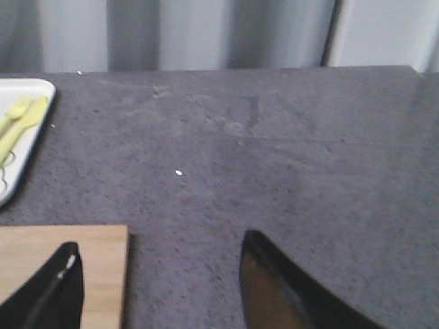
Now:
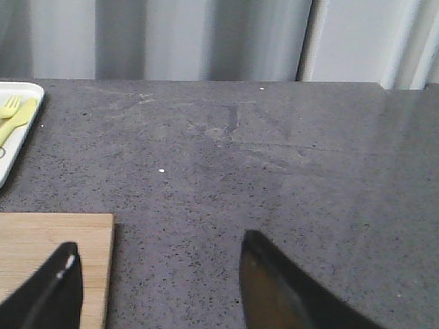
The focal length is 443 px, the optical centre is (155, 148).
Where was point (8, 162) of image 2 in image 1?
[18, 168]
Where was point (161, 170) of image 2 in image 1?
[178, 172]
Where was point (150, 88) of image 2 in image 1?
[166, 80]
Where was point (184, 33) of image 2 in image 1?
[199, 20]
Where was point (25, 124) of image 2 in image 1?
[35, 125]
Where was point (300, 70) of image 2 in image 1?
[327, 53]
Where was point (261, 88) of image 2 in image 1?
[284, 76]
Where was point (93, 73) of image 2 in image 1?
[105, 65]
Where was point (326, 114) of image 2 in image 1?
[354, 102]
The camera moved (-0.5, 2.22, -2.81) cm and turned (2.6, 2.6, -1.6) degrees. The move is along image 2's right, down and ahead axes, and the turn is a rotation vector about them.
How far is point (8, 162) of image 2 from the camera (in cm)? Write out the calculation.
Same point in image 1: (18, 168)
Lens distortion: small
Without the rotation = (18, 168) rotated by (-2.6, -2.6, 1.6) degrees = (-6, 184)
Shift in y = 184 - 162 = 22 px
Pixels from centre = 184 - 148 = 36 px
Depth = (focal length * move down - pixels from centre * move ahead) / shift = (443 * 2.22 - 36 * (-2.81)) / 22 = (983.46 - (-101.16)) / 22 = 1084.62 / 22 = 49.3 cm
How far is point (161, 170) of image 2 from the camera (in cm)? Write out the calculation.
Same point in image 1: (178, 172)
Lens distortion: small
Without the rotation = (178, 172) rotated by (-2.6, -2.6, 1.6) degrees = (157, 193)
Shift in y = 193 - 170 = 23 px
Pixels from centre = 193 - 148 = 45 px
Depth = (focal length * move down - pixels from centre * move ahead) / shift = (443 * 2.22 - 45 * (-2.81)) / 23 = (983.46 - (-126.45)) / 23 = 1109.91 / 23 = 48.3 cm
